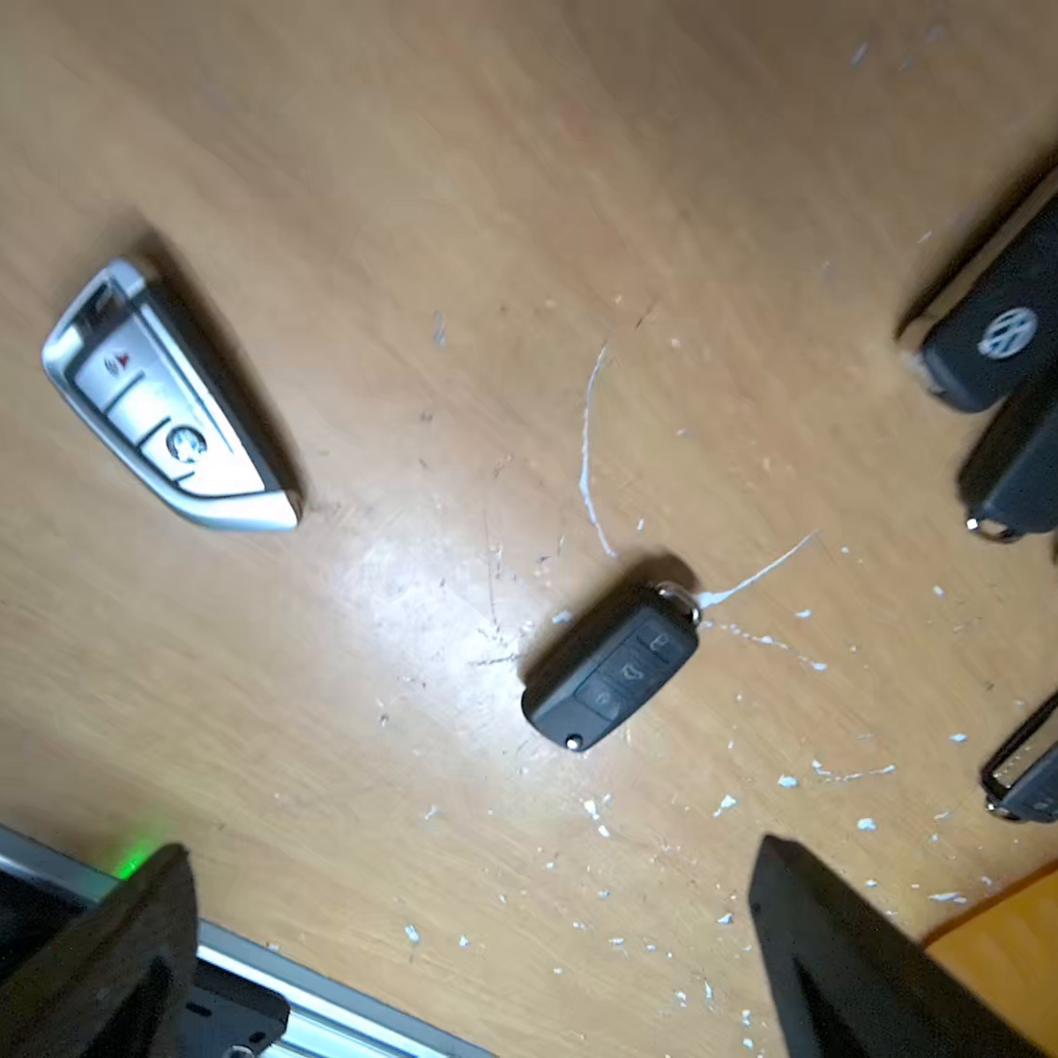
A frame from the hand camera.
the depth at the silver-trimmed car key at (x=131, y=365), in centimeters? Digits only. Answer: 15.7
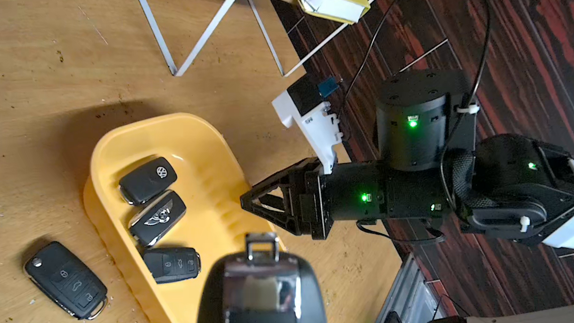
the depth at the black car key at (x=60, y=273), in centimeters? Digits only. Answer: 26.0
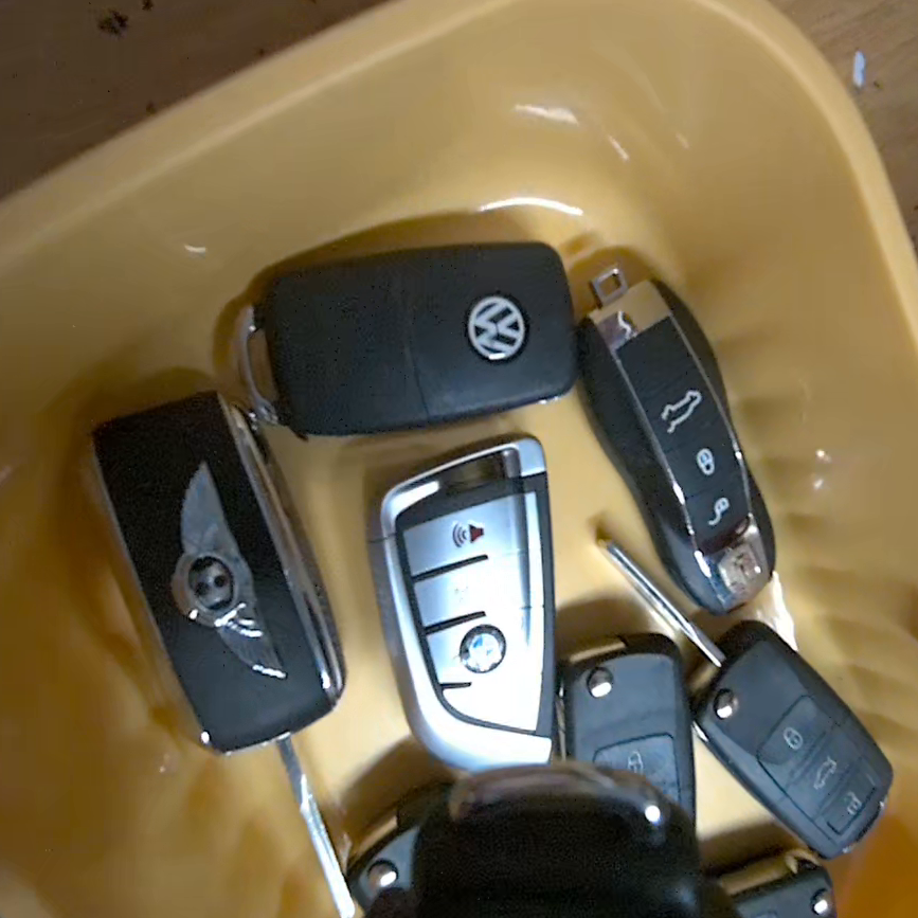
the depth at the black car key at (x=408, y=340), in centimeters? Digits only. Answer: 14.4
